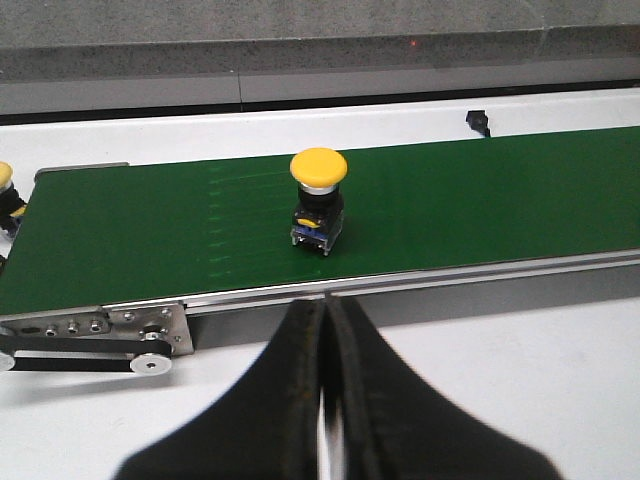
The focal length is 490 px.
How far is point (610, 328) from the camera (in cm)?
40.9
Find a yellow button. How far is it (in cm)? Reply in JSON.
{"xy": [318, 167], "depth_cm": 32.5}
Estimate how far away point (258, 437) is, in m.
0.06
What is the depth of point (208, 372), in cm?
37.6
